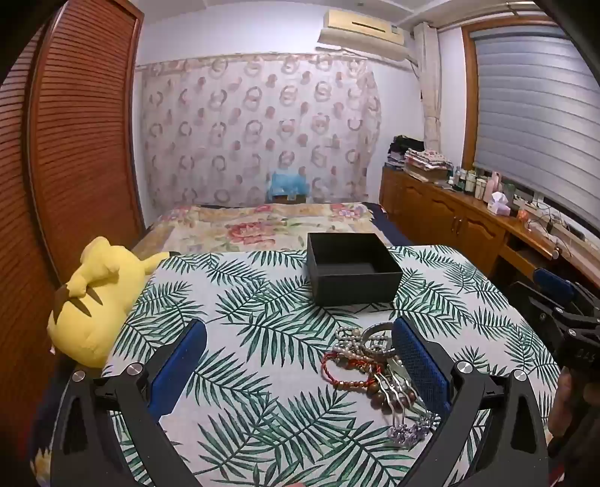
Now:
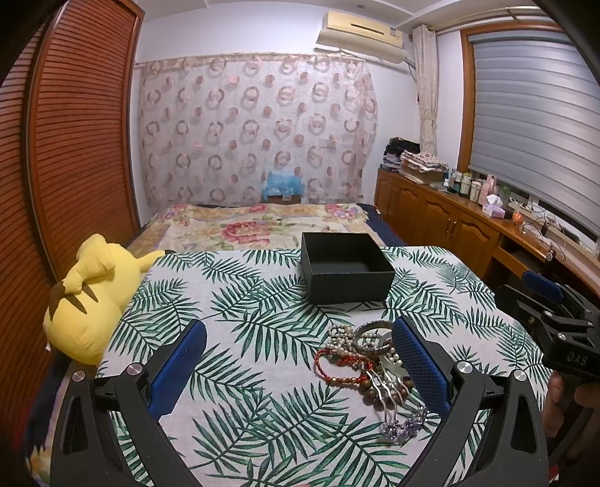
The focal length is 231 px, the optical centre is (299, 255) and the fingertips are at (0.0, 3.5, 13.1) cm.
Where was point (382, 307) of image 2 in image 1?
[389, 308]
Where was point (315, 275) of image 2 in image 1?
[322, 276]
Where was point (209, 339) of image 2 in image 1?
[210, 339]
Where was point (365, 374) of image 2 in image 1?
[372, 378]
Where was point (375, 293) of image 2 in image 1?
[382, 294]
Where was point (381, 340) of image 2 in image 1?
[389, 342]
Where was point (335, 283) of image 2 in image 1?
[342, 284]
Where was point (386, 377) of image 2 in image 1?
[394, 380]
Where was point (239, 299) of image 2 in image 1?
[244, 302]
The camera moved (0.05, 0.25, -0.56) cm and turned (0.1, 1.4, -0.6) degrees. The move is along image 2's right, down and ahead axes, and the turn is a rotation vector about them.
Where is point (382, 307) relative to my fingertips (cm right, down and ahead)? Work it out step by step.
Same point in image 1: (389, 308)
Lens distortion: small
Without the rotation = (389, 308) rotated by (-0.1, -1.4, 0.6) degrees = (382, 309)
Disparity in y = 309 - 307 = 2 px, too small to triangulate
Depth ≈ 33.7 cm
Right of the camera ≈ 12.8 cm
Down from the camera ≈ 8.1 cm
From the fingertips = (right, down, depth) - fingertips = (12.8, 8.1, 33.7) - (0.0, 3.5, 13.1) = (12.8, 4.6, 20.6) cm
Would the fingertips close on that exact spot? no
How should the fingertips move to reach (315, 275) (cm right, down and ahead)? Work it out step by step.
Same point in image 1: (322, 276)
Lens distortion: small
Without the rotation = (322, 276) rotated by (-0.1, -1.4, 0.6) degrees = (316, 277)
Disparity in y = 277 - 275 = 2 px, too small to triangulate
Depth ≈ 30.4 cm
Right of the camera = (x - centre x) * depth / focal length = (315 - 299) * 30.4 / 231 = 2.1 cm
Down from the camera = (y - centre y) * depth / focal length = (275 - 255) * 30.4 / 231 = 2.6 cm
From the fingertips = (right, down, depth) - fingertips = (2.1, 2.6, 30.4) - (0.0, 3.5, 13.1) = (2.1, -0.9, 17.3) cm
Would the fingertips close on that exact spot? no
